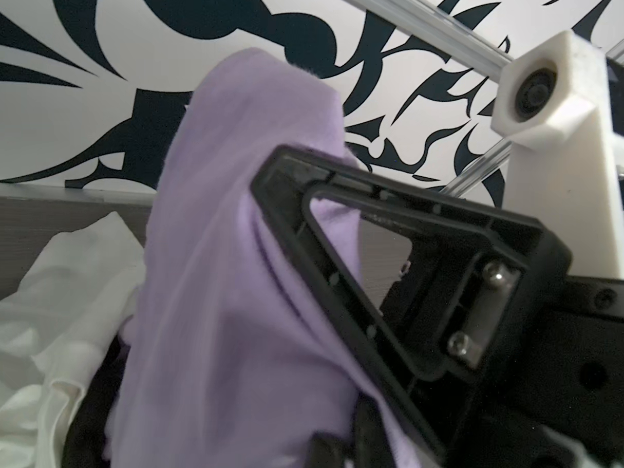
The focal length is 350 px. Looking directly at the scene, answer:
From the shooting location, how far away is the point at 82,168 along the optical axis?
1.704 feet

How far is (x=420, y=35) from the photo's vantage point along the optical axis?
0.416m

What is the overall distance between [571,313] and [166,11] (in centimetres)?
42.8

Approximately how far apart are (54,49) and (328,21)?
0.296m

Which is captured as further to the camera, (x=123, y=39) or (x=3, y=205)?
(x=3, y=205)

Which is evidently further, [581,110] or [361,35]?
[361,35]

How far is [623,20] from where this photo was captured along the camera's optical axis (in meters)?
0.512

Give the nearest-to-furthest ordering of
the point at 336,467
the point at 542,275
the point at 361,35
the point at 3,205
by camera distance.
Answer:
the point at 336,467, the point at 542,275, the point at 361,35, the point at 3,205

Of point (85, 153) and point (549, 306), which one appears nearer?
point (549, 306)

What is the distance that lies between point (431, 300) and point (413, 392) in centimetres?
2.6

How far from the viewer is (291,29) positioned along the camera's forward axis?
0.415 metres

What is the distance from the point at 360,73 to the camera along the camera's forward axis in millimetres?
496

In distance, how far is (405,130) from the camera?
0.636 meters

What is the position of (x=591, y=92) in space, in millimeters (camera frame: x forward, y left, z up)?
(109, -98, 46)

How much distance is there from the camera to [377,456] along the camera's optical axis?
0.072 metres

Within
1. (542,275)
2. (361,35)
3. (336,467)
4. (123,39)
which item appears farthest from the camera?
(361,35)

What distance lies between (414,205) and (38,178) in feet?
1.914

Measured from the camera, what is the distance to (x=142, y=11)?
0.364 meters

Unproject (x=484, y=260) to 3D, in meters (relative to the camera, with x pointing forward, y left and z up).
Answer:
(0.097, -0.051, -0.007)

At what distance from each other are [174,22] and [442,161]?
0.597m

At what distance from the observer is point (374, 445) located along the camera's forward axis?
7.5 cm

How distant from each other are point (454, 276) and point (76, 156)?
549mm

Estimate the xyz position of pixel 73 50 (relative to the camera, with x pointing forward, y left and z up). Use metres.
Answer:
(0.382, 0.248, 0.181)
